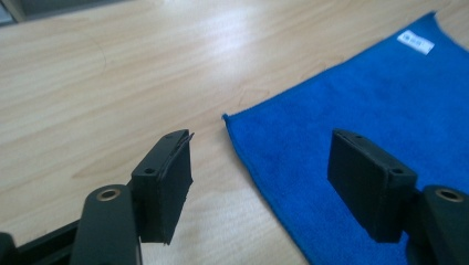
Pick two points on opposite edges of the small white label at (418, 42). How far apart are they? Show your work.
Actual span ≈ 3.6 cm
Edge pixels: (400, 33), (430, 49)
Apparent span = √((430 - 400)² + (49 - 33)²) = 34 px
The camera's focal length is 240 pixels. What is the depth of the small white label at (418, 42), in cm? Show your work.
Distance from the camera = focal length · actual span / apparent span = 240 · 3.6 / 34 = 25.4 cm
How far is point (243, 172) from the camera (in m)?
0.164
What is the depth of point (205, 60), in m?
0.223
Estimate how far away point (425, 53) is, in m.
0.261
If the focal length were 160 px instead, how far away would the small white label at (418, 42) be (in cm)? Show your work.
Distance from the camera = focal length · actual span / apparent span = 160 · 3.6 / 34 = 16.9 cm
